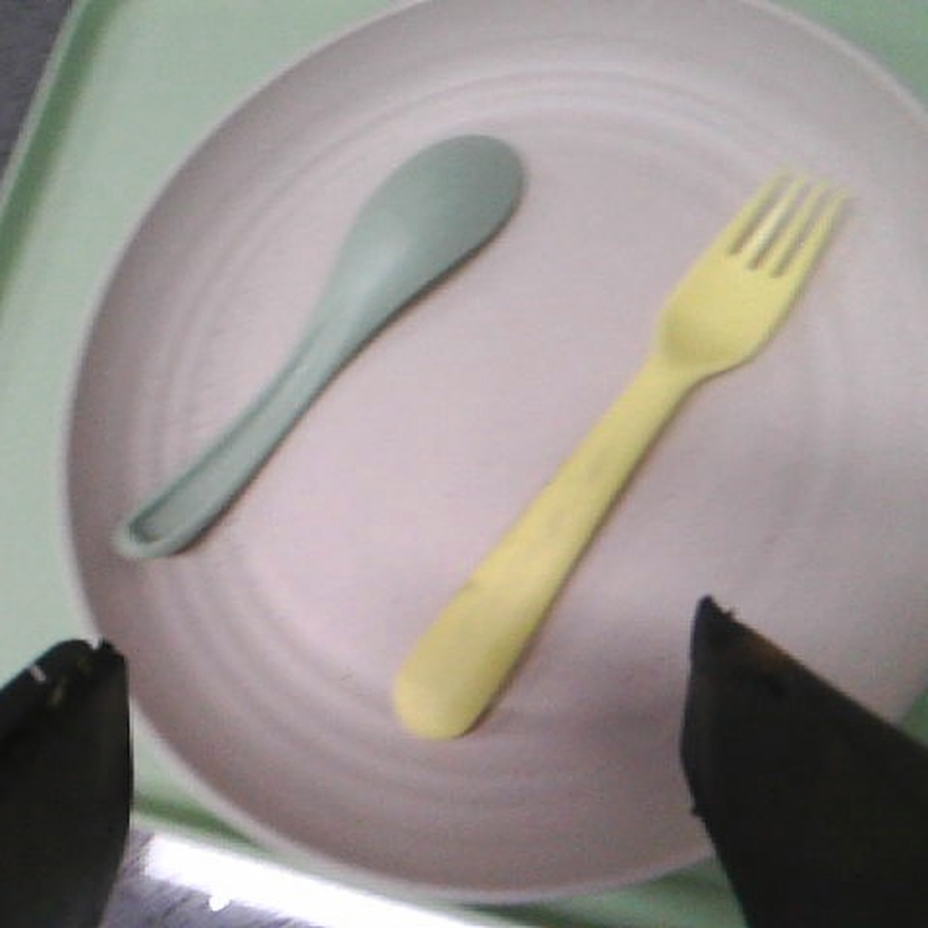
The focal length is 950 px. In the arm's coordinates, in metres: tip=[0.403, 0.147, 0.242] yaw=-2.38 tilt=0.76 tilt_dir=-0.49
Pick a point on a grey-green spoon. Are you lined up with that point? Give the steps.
Grey-green spoon: at (453, 194)
Spot straight below the gripper: (546, 744)
Gap right in the picture ≈ -0.011 m
Gap up in the picture ≈ 0.140 m
Picture right, in the arm's axes = (cos(yaw), sin(yaw)) = (cos(-2.38), sin(-2.38)) = (-0.724, -0.690)
Picture up, in the arm's axes = (-sin(yaw), cos(yaw)) = (0.690, -0.724)
Move = gap right × picture right + gap up × picture up = -0.011 × (-0.724, -0.690) + 0.140 × (0.690, -0.724) = (0.105, -0.094) m
Target = tip + move = (0.403, 0.147) + (0.105, -0.094) = (0.508, 0.053) m
Length of the move = √(0.105² + (-0.094)²) = 0.141 m
Lined up (within 0.02 m)? 0.141 ≥ 0.02, so no
